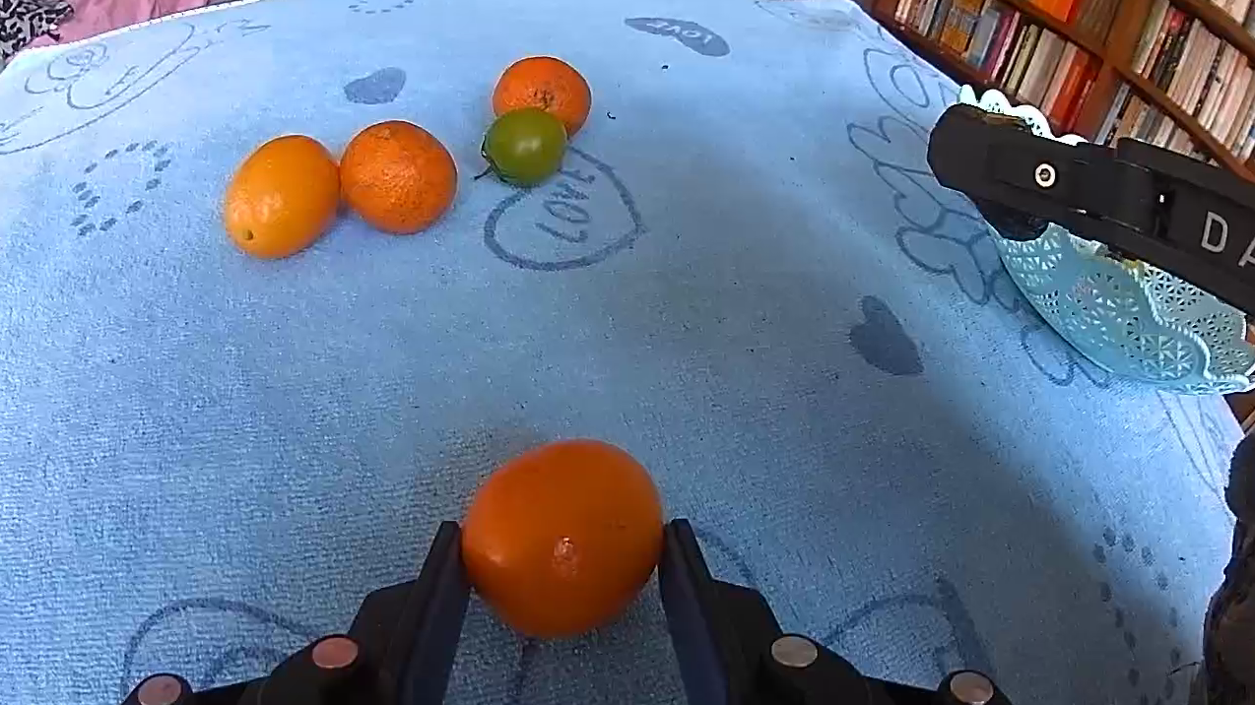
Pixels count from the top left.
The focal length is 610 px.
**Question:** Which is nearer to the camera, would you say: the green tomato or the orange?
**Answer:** The orange

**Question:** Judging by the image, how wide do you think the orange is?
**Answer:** Approx. 3.8 cm

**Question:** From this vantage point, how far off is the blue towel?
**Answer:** Approx. 18.1 cm

